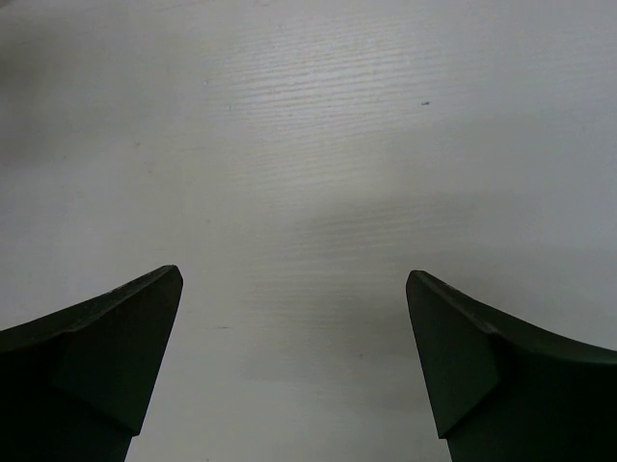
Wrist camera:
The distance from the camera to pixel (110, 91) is 27.6 centimetres.
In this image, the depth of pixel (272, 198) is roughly 26.1 centimetres.
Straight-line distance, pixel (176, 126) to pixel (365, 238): 15.5 centimetres.
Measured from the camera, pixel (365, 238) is 25.0 centimetres away.
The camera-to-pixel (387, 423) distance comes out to 26.8 centimetres.
